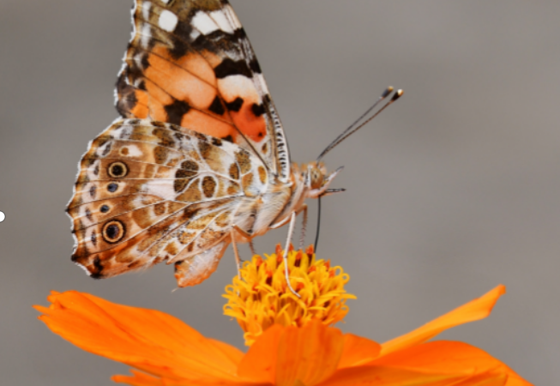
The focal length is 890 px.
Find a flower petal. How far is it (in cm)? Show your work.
Location: (140, 339)
Opposite edges: (37, 306), (236, 370)
Span in pixels = √((236 - 37)² + (370 - 306)²) = 209 px
Actual span ≈ 2.3 cm
Depth = focal length · actual span / span in pixels = 890 · 2.3 / 209 = 9.8 cm
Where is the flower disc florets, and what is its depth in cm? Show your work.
Location: (277, 297)
Opposite edges: (227, 302), (347, 281)
Span in pixels = √((347 - 227)² + (302 - 281)²) = 122 px
Actual span ≈ 1.4 cm
Depth = focal length · actual span / span in pixels = 890 · 1.4 / 122 = 10.2 cm
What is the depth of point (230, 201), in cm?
11.3
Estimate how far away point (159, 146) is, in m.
0.116
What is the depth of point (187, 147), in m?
0.116
